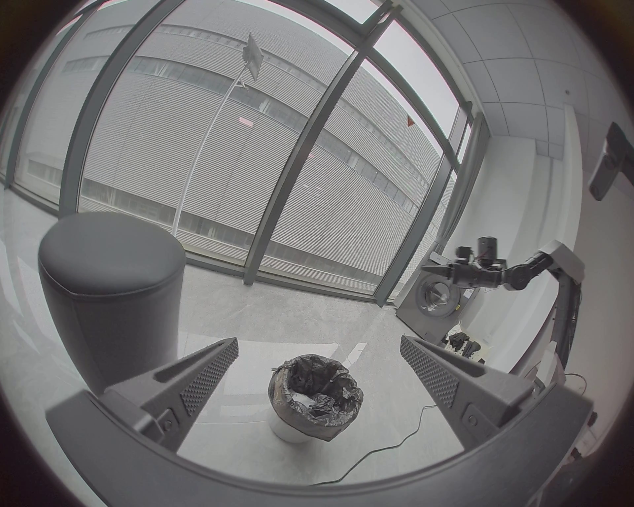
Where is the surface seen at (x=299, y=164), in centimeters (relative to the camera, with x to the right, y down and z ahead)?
(-10.5, -53.9, 94.2)

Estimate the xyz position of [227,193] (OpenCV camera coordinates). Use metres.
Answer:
(-0.549, -0.375, 0.940)

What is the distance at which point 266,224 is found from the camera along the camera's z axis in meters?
1.016

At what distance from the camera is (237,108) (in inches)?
29.40

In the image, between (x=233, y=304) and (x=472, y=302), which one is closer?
(x=233, y=304)

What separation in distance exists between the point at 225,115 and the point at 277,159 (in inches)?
16.79

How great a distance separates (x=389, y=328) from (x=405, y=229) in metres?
1.030

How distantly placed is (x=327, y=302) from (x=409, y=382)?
83.9cm

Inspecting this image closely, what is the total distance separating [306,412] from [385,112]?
5.898 ft

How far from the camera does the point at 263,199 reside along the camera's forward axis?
3.417 feet

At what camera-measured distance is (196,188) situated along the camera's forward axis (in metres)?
0.852

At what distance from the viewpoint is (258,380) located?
54.2cm

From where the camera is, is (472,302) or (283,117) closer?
(283,117)

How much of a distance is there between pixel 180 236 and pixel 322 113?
1.184 metres

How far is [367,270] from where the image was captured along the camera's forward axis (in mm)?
1724

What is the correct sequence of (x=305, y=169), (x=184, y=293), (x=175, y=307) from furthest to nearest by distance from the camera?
(x=305, y=169) > (x=184, y=293) > (x=175, y=307)

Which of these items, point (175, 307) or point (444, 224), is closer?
point (175, 307)

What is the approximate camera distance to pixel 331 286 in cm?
160.6

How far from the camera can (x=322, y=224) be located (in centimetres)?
129.1

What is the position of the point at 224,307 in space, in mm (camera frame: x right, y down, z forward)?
(-487, 276, 804)

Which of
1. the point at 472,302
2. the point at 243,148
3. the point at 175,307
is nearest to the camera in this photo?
the point at 175,307

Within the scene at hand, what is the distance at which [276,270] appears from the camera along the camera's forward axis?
1.299m

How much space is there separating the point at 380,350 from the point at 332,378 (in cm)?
76.0
